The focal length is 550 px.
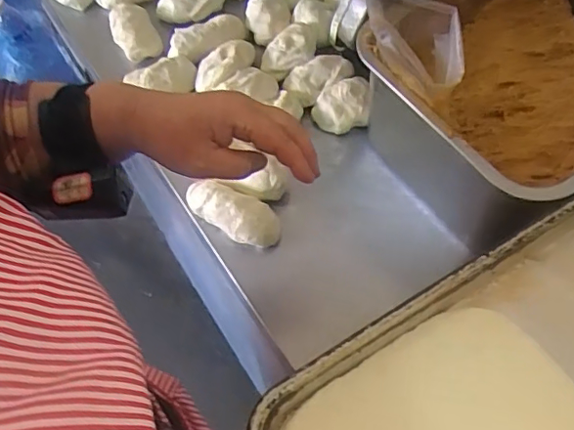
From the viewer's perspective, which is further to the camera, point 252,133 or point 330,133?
point 330,133

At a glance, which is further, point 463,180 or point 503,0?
point 503,0

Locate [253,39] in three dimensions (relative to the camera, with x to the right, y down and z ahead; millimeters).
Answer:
(-44, -234, 734)

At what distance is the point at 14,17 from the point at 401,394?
1284 mm

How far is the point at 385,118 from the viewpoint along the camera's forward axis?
1.901 ft

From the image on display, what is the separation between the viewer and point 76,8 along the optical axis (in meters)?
0.783

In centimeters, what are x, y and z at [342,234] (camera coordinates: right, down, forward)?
(6.3, 2.2, 62.0)

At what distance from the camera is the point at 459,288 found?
0.367m

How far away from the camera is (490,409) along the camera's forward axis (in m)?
0.335

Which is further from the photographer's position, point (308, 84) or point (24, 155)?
point (308, 84)

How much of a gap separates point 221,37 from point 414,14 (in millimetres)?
304

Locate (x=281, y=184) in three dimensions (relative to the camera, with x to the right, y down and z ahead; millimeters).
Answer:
(-6, -34, 601)

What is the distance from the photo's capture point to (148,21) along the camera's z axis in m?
0.751

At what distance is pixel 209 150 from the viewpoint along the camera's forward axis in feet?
1.270

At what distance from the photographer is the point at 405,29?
1.669 feet

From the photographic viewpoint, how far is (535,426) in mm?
331

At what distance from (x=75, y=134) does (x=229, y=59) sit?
32.0cm

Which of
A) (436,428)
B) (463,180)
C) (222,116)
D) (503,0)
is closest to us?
(436,428)

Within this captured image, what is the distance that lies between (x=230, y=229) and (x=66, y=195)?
20.8cm

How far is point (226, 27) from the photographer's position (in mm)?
721

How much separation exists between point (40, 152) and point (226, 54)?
0.335 metres

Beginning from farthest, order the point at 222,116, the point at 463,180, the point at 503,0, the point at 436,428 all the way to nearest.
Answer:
the point at 503,0 > the point at 463,180 > the point at 222,116 > the point at 436,428

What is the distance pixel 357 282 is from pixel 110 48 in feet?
1.506
